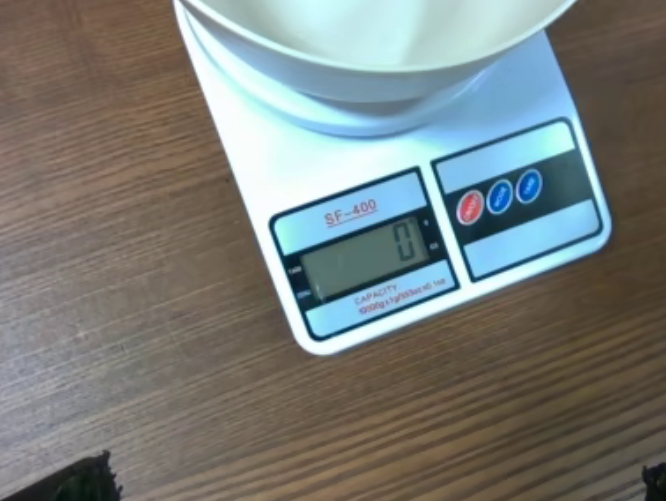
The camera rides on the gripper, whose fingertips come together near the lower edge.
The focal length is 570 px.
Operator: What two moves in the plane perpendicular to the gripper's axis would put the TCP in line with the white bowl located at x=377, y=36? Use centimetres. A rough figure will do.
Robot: You'd move 1 centimetre left and 6 centimetres up.
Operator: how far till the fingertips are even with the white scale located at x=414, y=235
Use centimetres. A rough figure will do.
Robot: 16 centimetres forward.
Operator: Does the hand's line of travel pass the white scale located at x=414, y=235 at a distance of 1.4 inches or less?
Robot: Yes
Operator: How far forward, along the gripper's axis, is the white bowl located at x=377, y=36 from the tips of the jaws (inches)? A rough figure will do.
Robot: 8 inches more.
